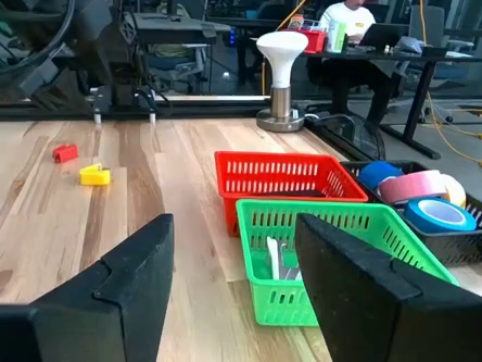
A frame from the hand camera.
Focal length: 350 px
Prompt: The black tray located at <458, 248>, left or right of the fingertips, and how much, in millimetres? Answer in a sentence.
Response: With respect to the gripper tips, the lateral displacement of the black tray located at <458, 248> is 231 millimetres to the right.

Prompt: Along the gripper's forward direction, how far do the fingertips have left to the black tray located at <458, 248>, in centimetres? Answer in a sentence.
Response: Counting only the direction the gripper points, the black tray located at <458, 248> is ahead of the jaw tips by 19.0 centimetres.

